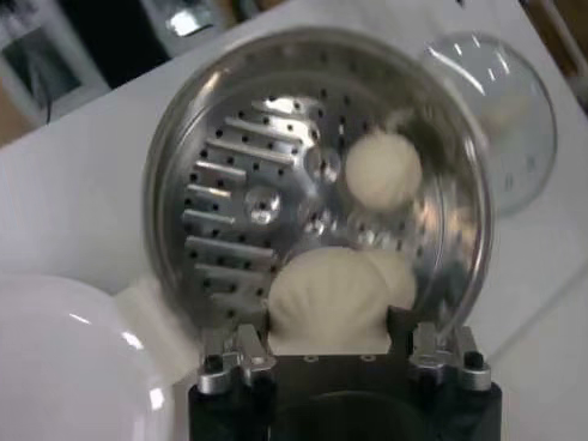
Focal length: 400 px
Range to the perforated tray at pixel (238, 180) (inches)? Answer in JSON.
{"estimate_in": 14.7}
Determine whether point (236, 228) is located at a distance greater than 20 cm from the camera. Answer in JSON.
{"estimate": true}
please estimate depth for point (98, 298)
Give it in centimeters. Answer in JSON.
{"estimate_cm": 45.3}
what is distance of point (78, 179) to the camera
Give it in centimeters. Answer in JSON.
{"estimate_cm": 48.5}
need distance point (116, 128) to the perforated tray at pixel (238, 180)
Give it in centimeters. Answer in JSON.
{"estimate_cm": 22.5}
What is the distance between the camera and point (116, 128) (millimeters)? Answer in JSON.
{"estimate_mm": 501}
